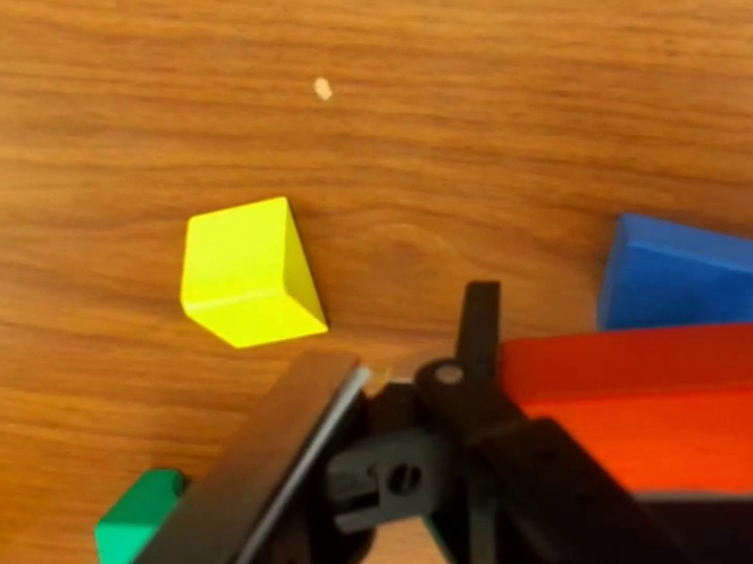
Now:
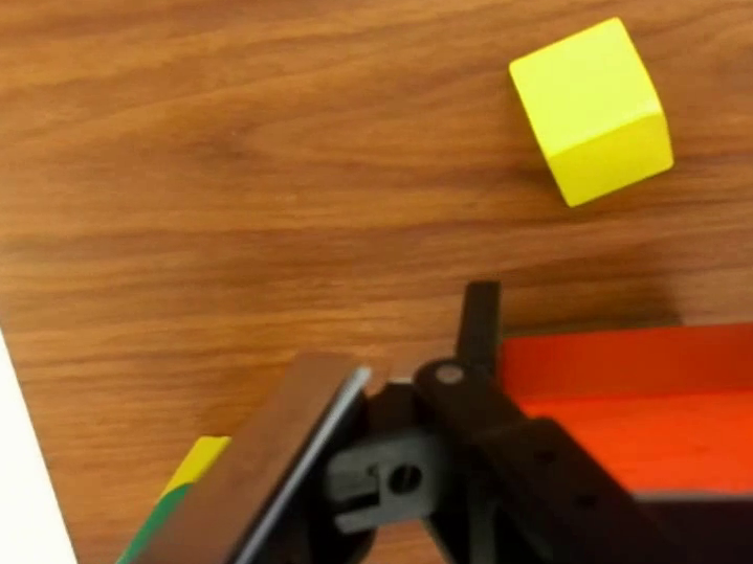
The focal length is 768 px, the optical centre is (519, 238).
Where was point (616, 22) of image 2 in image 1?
[283, 200]
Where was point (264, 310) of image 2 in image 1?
out of view
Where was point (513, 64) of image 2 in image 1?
[193, 218]
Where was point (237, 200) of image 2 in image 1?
out of view
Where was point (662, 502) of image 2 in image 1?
on the gripper
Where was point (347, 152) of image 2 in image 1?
[46, 264]
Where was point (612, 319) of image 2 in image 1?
hidden
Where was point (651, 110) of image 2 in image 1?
[271, 294]
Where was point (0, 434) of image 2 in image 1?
out of view
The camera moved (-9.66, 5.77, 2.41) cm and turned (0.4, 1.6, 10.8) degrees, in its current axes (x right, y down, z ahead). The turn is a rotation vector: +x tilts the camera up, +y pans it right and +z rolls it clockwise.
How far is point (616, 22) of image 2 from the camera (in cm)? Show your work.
Match in image 1: (283, 200)
Lens distortion: small
Without the rotation = (283, 200) rotated by (-0.4, -1.6, -10.8) degrees = (257, 252)
Disparity in x = 257 - 616 = -359 px
Pixels from centre = 257 - 519 = -262 px
Depth = (focal length · move right - pixels from centre · move ahead) / disparity = (768 · (-9.66) - (-262) · 2.41) / (-359) = (-7418.88 - (-631.42)) / (-359) = -6787.46 / (-359) = 18.9 cm
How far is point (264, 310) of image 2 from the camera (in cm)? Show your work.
Match in image 1: out of view, so can't triangulate
Depth ≈ 20.9 cm
